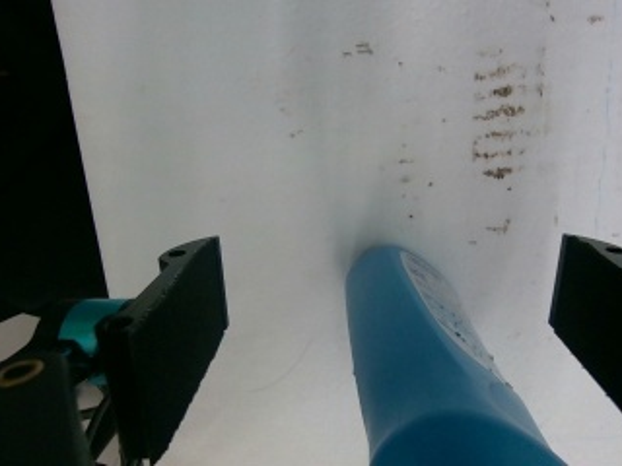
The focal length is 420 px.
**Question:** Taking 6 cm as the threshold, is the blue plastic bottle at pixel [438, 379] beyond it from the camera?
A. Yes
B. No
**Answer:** A

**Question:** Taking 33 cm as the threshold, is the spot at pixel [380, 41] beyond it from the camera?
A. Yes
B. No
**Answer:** B

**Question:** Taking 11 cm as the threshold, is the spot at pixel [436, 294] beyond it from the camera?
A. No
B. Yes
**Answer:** B

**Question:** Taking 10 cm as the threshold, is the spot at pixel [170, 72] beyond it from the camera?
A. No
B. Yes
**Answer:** B

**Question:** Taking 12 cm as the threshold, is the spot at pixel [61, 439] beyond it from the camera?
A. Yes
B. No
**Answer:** B

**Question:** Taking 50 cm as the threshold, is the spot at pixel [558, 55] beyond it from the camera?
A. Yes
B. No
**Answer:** B

